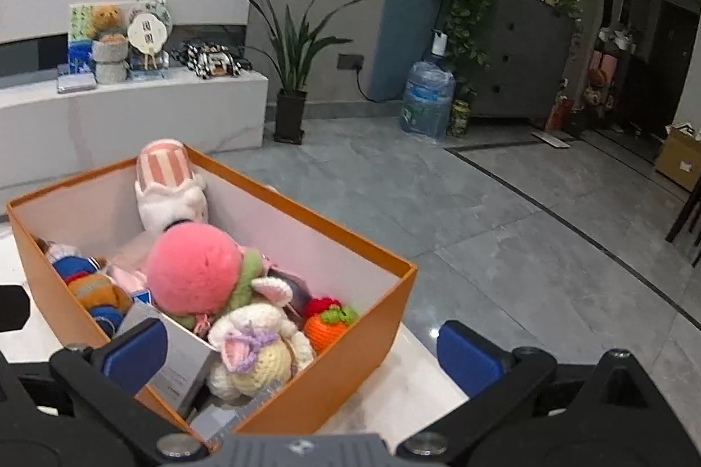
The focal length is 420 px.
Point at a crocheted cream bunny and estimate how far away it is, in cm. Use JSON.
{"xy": [262, 348], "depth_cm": 29.2}
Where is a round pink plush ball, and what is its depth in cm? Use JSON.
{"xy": [193, 264], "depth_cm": 31.6}
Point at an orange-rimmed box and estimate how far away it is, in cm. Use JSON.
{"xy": [90, 211], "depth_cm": 39.7}
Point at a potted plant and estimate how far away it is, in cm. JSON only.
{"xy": [297, 45], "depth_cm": 167.0}
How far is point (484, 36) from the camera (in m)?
2.086
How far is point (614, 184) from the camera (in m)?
2.226
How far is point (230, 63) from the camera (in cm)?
159.0
